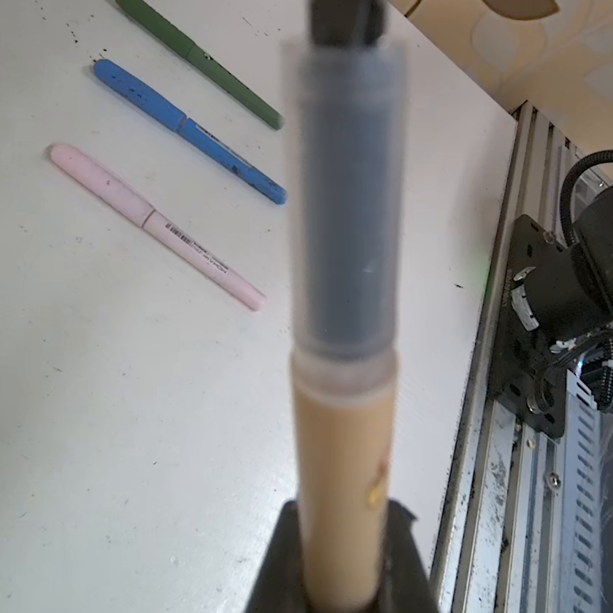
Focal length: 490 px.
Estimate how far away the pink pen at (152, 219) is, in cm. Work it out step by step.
Actual size ≈ 14.1 cm
Edges: (53, 146), (264, 302)
Size in the image = √((264 − 53)² + (302 − 146)²) = 262 px
Depth = focal length × actual size ÷ size in the image = 490 × 14.1 ÷ 262 = 26.4 cm
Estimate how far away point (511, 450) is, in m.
0.36
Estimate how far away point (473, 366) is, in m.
0.37
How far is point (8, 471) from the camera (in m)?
0.20
